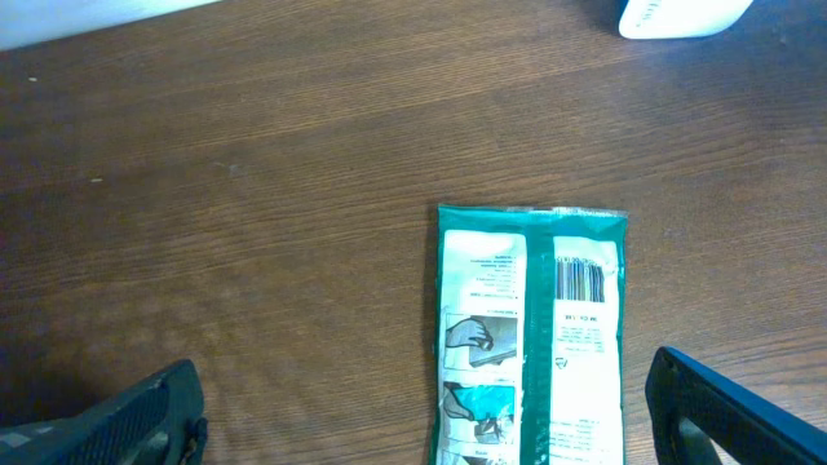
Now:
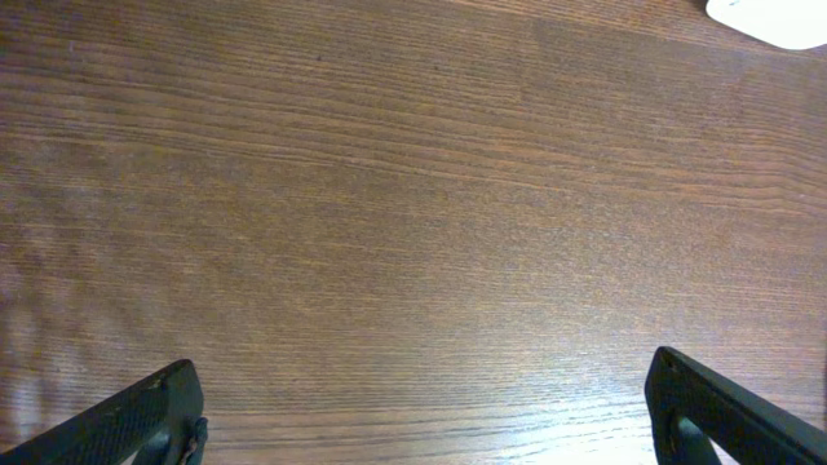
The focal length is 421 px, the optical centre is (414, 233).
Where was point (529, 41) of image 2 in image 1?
[492, 107]
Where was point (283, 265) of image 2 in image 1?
[361, 313]
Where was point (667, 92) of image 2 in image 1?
[616, 102]
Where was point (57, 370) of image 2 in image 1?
[234, 419]
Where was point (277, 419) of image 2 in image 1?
[382, 429]
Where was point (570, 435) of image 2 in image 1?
hidden
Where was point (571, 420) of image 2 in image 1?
hidden
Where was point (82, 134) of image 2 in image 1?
[223, 261]
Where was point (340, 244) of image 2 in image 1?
[396, 288]
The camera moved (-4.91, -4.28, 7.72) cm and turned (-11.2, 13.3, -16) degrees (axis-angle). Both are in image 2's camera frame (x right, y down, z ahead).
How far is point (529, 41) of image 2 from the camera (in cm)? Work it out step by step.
Same point in image 1: (492, 107)
Lens distortion: small
With the camera's turn undone = (492, 107) rotated by (11.2, -13.3, 16) degrees = (442, 31)
Disparity in x = 442 - 529 = -87 px
Pixels from centre = 442 - 414 = 28 px
Depth = (focal length * move right - pixels from centre * move ahead) / disparity = (421 * (-4.91) - 28 * 7.72) / (-87) = (-2067.11 - 216.16) / (-87) = -2283.27 / (-87) = 26.2 cm
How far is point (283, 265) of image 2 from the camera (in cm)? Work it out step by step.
Same point in image 1: (361, 313)
Lens distortion: small
With the camera's turn undone = (361, 313) rotated by (11.2, -13.3, 16) degrees = (250, 200)
Disparity in y = 200 - 265 = -65 px
Pixels from centre = 200 - 233 = -33 px
Depth = (focal length * move down - pixels from centre * move ahead) / disparity = (421 * (-4.28) - (-33) * 7.72) / (-65) = (-1801.88 - (-254.76)) / (-65) = -1547.12 / (-65) = 23.8 cm
